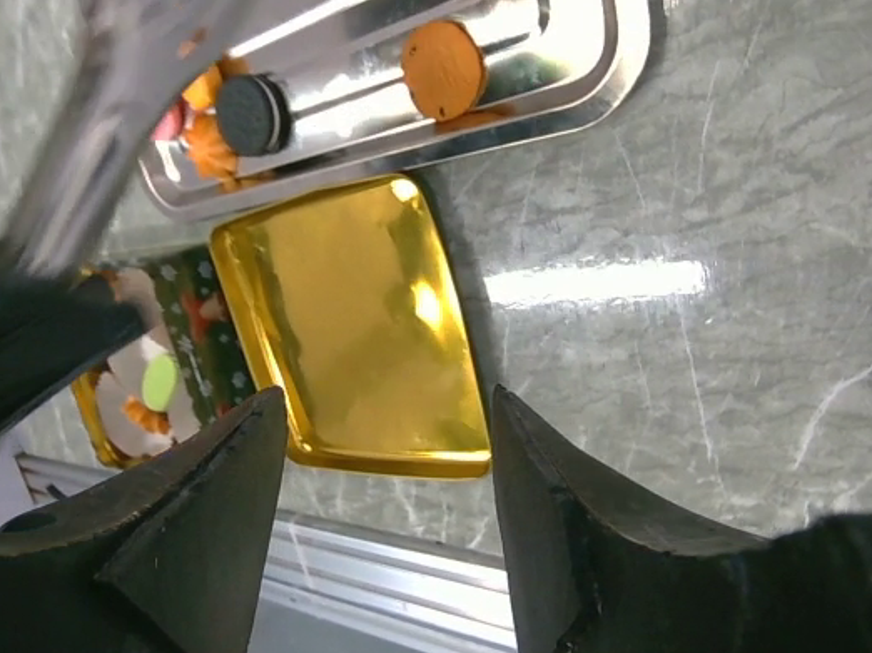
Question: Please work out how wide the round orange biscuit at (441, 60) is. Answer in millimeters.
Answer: 38 millimeters.

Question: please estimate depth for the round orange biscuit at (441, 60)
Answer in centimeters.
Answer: 29.9 centimeters.

